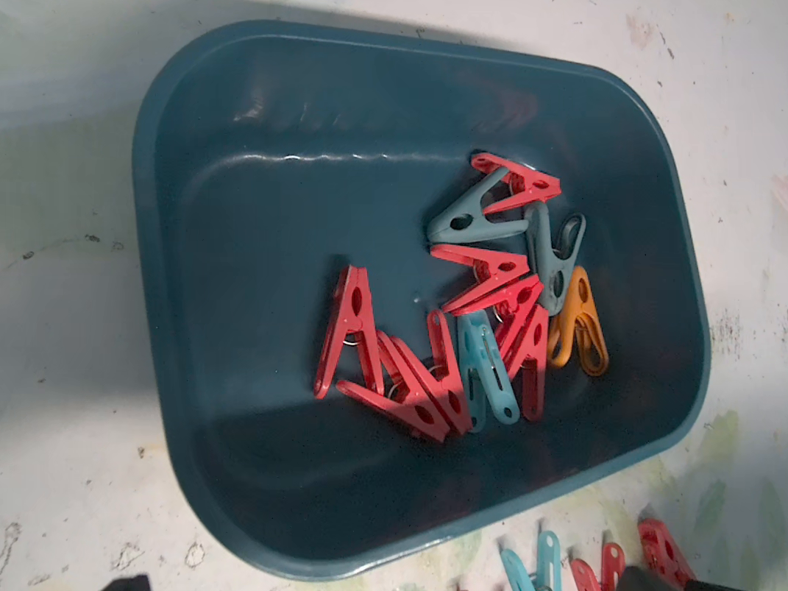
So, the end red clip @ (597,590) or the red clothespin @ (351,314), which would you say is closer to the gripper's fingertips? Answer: The red clothespin
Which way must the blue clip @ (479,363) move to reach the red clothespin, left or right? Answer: Left
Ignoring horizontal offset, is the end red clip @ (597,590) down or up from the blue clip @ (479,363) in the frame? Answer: Down
